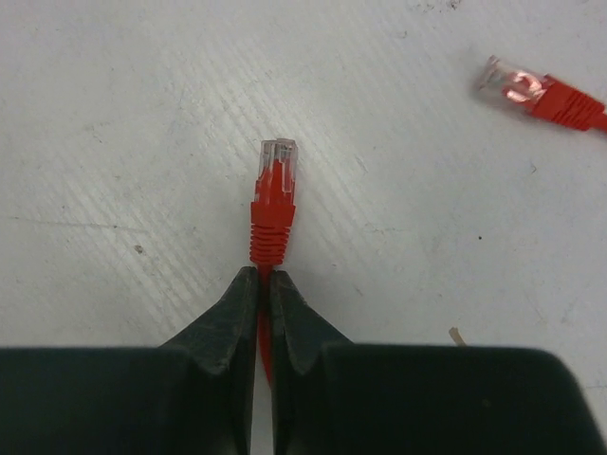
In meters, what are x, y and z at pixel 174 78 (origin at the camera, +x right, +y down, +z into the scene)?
(-0.047, -0.054, 0.144)

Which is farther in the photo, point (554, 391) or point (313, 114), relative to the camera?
point (313, 114)

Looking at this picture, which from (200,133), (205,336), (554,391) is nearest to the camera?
(554,391)

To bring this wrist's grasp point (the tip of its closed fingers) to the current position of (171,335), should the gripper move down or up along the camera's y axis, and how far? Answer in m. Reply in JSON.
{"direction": "down", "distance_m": 0.022}

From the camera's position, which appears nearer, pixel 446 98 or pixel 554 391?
pixel 554 391

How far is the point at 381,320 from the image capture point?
155mm

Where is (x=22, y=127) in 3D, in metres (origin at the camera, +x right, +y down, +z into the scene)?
(-0.102, -0.036, 0.140)

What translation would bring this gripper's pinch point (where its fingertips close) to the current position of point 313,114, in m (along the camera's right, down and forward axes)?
(0.018, -0.059, 0.000)

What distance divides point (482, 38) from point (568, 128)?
46mm

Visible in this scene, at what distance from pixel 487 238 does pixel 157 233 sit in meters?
0.12

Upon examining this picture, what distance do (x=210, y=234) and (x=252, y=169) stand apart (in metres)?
0.03

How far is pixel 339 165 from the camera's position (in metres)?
0.15

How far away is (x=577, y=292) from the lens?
161 mm

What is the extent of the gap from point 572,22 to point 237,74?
12.2 cm

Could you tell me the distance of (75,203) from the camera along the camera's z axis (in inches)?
5.64

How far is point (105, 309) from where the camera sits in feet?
0.48

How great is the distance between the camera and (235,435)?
0.251 feet

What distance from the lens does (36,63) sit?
0.458ft

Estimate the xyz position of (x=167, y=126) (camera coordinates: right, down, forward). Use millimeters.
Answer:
(-49, -36, 145)

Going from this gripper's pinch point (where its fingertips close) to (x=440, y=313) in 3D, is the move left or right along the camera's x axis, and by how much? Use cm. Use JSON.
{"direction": "right", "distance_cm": 6.5}

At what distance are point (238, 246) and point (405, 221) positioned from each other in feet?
0.20

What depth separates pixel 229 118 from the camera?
0.15 m

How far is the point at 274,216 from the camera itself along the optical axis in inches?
5.45

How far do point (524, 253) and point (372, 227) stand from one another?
5.7cm

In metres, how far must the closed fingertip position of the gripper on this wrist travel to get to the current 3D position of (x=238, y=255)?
0.01

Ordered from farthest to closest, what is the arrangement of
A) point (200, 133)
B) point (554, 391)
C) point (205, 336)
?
point (200, 133), point (205, 336), point (554, 391)
